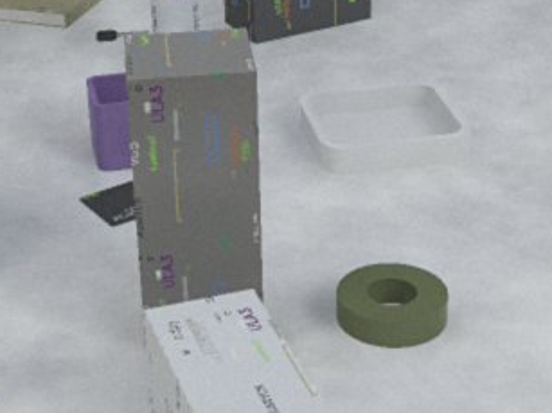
<question>Find the distance between the surface at [418, 225] and the surface at [243, 390]. Measure in mm. A rough figure will do. Return JSON.</question>
<answer>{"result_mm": 333}</answer>
<question>i need the depth for the surface at [418, 225]
Measure in mm. A rough figure will do. Return JSON.</question>
<answer>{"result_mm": 1022}</answer>
<question>the surface at [117, 144] further from lens than the surface at [243, 117]
Return JSON.</question>
<answer>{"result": true}</answer>
<question>If I'm looking through this camera, how far away is the surface at [243, 390]? Measure in mm. A rough figure will do. Return JSON.</question>
<answer>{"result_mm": 722}</answer>
